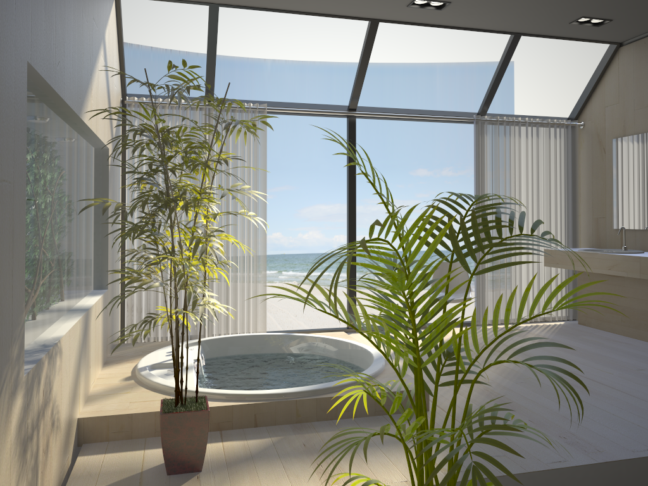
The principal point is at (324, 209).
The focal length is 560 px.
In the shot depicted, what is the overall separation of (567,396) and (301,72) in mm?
13476

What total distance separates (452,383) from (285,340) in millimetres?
2875

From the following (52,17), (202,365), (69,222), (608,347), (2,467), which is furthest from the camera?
(608,347)

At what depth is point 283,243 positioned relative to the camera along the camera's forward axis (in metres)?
15.5

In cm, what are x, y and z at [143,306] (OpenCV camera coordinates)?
(-153, 82, 475)

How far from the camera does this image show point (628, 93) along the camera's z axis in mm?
5270

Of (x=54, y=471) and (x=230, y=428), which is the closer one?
(x=54, y=471)

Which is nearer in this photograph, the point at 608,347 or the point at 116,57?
the point at 116,57

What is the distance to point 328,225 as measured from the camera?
1574cm

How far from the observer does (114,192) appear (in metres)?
4.20

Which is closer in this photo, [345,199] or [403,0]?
[403,0]

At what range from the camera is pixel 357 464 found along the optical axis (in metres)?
2.44

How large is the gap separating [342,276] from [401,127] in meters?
4.53

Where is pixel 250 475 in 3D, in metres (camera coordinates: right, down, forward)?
(-0.31, 1.11, 2.34)

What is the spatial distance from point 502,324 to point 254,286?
2575 millimetres

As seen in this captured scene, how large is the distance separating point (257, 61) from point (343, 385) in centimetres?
1352

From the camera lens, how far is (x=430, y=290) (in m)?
1.31

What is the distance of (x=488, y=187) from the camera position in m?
5.59

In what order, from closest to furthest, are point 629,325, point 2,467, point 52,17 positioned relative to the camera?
point 2,467 < point 52,17 < point 629,325

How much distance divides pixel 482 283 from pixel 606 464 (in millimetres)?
3157

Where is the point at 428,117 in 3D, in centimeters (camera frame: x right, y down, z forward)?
(100, -89, 540)

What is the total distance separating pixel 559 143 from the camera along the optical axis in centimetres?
579

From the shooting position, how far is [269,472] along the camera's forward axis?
2.37m
